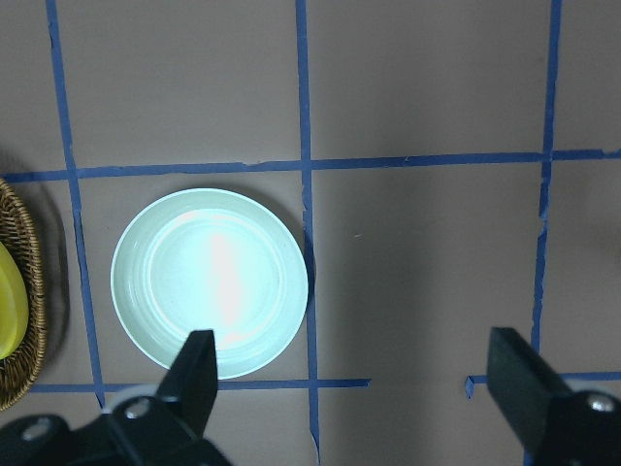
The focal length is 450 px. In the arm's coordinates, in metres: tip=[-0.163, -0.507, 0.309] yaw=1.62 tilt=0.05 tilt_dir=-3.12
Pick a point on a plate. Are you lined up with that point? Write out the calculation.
Plate: pixel (206, 259)
Where the gripper would land: (336, 223)
Offset right in the image ≈ -0.134 m
Offset up in the image ≈ -0.035 m
Image right, in the arm's axes = (cos(yaw), sin(yaw)) = (cos(1.62), sin(1.62)) = (-0.049, 0.999)
Image up, in the arm's axes = (-sin(yaw), cos(yaw)) = (-0.999, -0.049)
Move = offset right × image right + offset up × image up = -0.134 × (-0.049, 0.999) + (-0.035) × (-0.999, -0.049) = (0.042, -0.132) m
Target = tip + move = (-0.163, -0.507) + (0.042, -0.132) = (-0.121, -0.639) m
Length of the move = √(0.042² + (-0.132)²) = 0.139 m
Lined up (within 0.02 m)? 0.139 ≥ 0.02, so no
